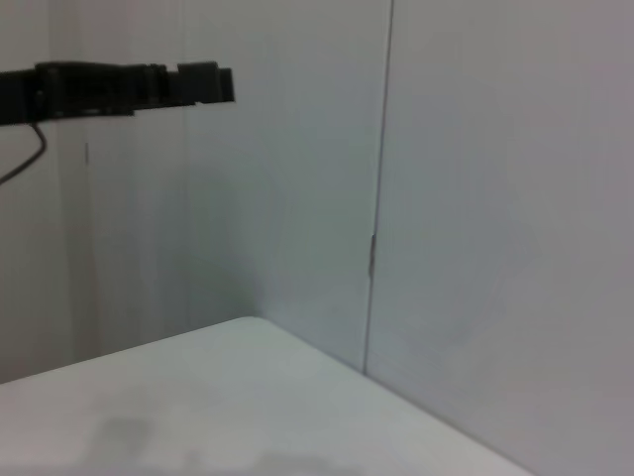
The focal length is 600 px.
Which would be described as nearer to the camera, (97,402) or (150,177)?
(97,402)

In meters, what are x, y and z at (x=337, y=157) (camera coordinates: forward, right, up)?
(0.697, 0.016, 0.096)

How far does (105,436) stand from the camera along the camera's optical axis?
59.2 centimetres

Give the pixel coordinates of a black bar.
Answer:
(119, 85)

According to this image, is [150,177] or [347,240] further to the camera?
[150,177]

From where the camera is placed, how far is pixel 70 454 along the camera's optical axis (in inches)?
22.26

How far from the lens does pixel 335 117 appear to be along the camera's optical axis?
690 millimetres

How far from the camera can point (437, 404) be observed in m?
0.62

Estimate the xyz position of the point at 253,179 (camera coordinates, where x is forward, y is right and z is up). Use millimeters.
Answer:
(829, -98, 82)

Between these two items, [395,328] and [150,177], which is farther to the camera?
[150,177]

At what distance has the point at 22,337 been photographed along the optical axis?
3.896ft

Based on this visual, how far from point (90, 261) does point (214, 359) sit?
2.049ft

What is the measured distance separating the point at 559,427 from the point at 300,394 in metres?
0.28

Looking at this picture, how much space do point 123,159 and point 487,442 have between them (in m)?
0.84

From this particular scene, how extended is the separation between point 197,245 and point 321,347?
1.021 feet

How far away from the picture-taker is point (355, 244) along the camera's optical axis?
0.69 m

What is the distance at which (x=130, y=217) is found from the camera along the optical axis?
1136 millimetres

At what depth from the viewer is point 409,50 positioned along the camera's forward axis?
1.959 ft
